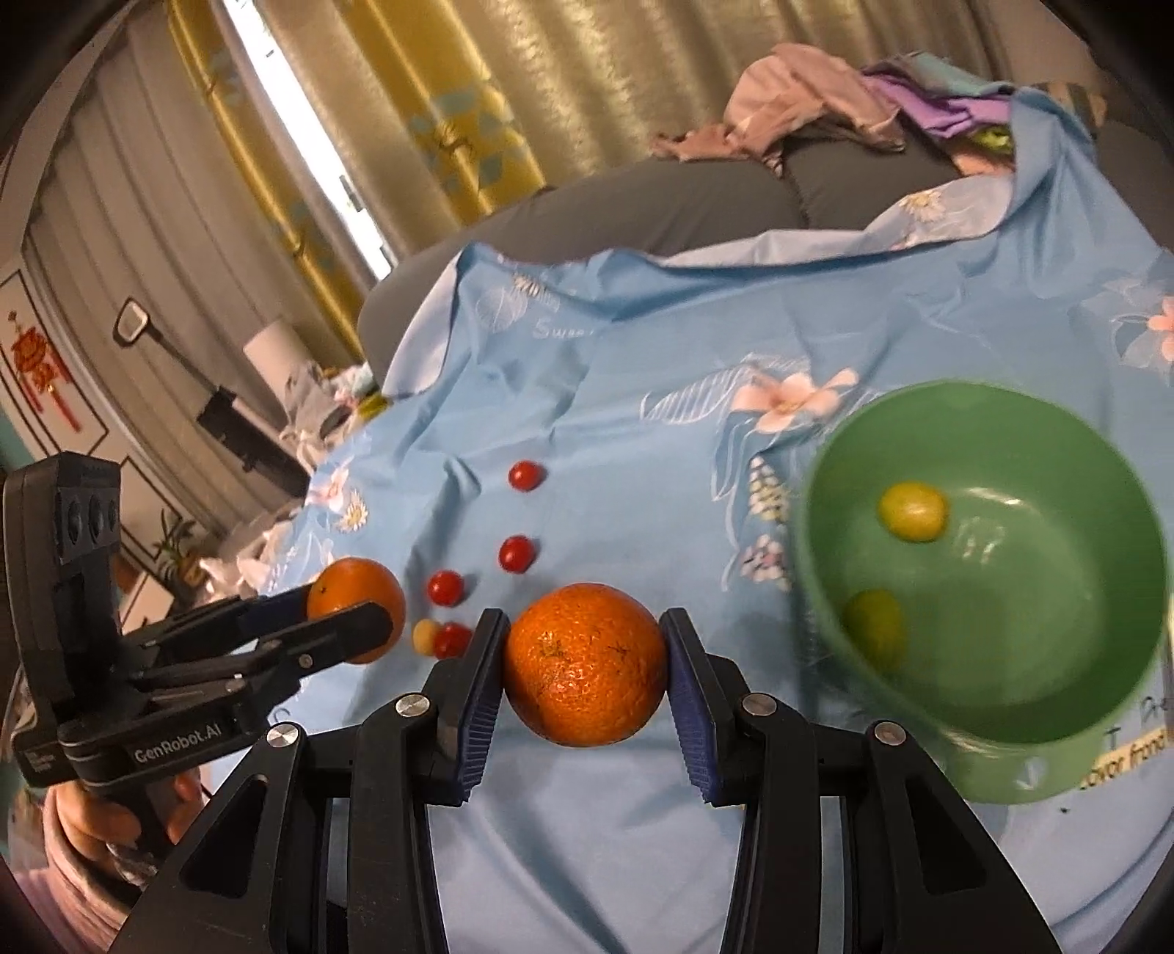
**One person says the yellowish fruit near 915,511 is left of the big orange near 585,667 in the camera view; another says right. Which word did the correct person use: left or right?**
right

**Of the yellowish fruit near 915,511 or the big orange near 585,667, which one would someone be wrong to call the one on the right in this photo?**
the big orange

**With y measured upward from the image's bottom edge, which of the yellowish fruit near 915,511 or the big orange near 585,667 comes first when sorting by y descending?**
the yellowish fruit

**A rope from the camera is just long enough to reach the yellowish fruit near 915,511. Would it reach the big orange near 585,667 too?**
yes

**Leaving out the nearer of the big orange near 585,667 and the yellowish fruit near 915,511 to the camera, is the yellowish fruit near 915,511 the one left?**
yes

